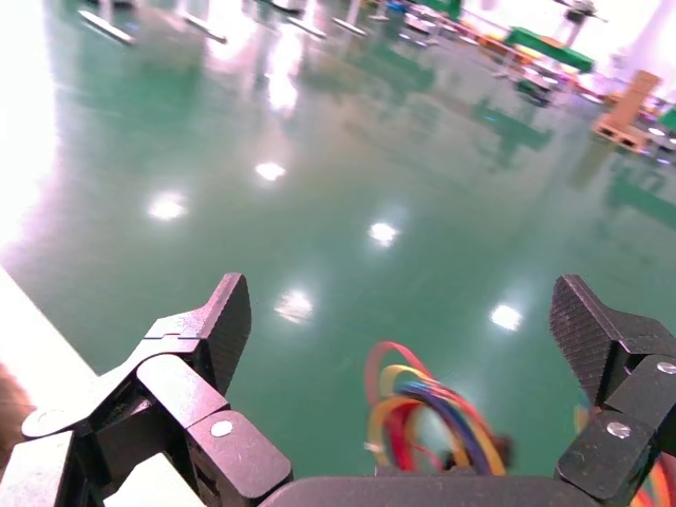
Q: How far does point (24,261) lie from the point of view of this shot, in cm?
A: Maybe 148.4 cm.
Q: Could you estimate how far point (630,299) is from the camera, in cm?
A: Around 227.9 cm.
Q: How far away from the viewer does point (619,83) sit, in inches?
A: Approximately 171.1 in.
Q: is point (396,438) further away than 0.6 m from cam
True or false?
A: false
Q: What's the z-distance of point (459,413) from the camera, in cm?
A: It's about 23.4 cm away.
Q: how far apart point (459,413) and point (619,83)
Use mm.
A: Estimated: 5231 mm.
